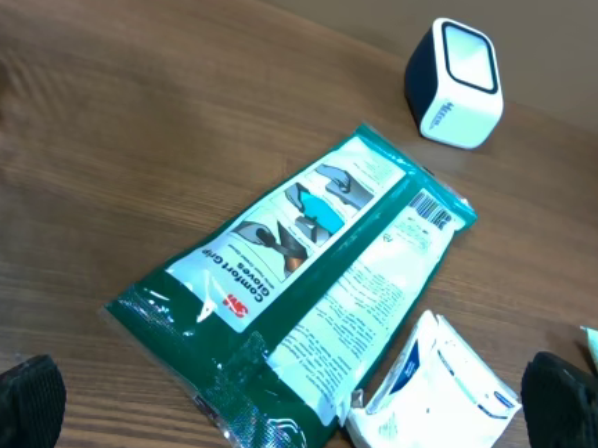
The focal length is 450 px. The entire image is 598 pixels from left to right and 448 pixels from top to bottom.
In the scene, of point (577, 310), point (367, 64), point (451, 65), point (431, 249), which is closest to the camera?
point (431, 249)

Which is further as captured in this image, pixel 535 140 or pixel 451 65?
pixel 535 140

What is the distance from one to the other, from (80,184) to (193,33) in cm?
23.8

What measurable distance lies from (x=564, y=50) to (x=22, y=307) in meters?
0.694

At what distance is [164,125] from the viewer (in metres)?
0.359

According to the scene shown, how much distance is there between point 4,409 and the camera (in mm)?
75

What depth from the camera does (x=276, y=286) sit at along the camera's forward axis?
0.940 feet

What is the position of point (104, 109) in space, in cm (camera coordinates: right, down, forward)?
(-15.0, -8.8, 34.4)

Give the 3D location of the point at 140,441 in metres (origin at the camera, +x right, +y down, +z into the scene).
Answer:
(-0.077, 0.106, 0.217)

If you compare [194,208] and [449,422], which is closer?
[449,422]

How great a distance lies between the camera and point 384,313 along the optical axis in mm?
309

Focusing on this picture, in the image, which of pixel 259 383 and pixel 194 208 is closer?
pixel 259 383

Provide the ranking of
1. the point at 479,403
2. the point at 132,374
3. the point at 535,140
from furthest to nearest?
the point at 535,140
the point at 479,403
the point at 132,374

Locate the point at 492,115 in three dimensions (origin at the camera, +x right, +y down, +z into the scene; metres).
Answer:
(0.210, -0.118, 0.487)

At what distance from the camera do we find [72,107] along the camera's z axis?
334 mm

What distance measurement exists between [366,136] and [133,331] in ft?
0.944

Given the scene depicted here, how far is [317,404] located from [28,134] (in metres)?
0.259

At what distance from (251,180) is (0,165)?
170 millimetres

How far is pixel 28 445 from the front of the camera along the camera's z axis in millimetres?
83

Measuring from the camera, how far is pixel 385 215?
36.9 cm

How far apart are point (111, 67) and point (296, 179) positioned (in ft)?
0.610

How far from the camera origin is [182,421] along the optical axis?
0.753 feet

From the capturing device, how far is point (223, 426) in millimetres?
233
